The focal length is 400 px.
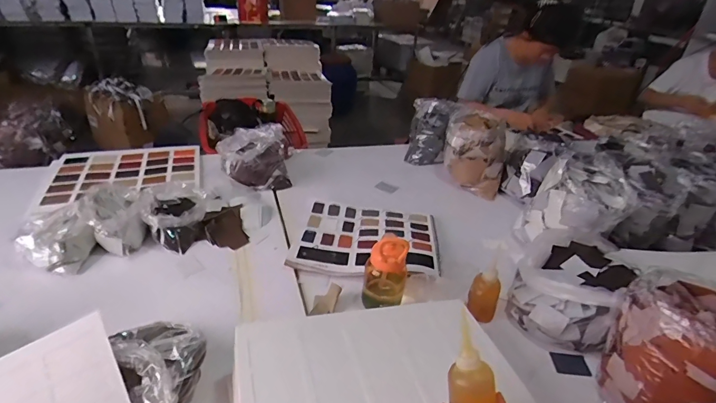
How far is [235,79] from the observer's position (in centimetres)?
216.9

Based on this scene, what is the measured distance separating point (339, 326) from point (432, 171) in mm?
919

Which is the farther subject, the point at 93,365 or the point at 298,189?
the point at 298,189

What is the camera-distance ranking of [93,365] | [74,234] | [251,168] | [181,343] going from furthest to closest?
1. [251,168]
2. [74,234]
3. [181,343]
4. [93,365]

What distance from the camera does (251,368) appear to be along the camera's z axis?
0.57m

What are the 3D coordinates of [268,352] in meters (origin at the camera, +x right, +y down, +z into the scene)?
(-0.133, 0.225, 0.590)

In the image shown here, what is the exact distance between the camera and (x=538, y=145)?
1238 mm

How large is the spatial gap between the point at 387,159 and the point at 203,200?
0.71 meters

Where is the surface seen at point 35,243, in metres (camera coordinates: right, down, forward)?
(-0.709, 0.092, 0.873)

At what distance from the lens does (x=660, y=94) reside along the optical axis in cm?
211.1

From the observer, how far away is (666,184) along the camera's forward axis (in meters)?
1.03

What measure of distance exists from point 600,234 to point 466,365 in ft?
2.11

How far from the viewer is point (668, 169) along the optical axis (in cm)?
104.4

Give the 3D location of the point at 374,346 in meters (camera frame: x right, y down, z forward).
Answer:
(0.027, 0.236, 0.645)

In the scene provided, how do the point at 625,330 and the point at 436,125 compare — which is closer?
the point at 625,330

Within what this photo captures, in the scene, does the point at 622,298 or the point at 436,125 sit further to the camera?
the point at 436,125

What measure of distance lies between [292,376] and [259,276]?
369mm

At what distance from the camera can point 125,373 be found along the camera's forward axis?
58.6cm

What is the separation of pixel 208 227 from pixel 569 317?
2.765ft

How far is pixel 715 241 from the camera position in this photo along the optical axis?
1.11 metres

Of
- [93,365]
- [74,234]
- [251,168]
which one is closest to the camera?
[93,365]

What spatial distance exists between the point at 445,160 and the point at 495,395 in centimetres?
104.6

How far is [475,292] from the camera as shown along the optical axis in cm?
82.6
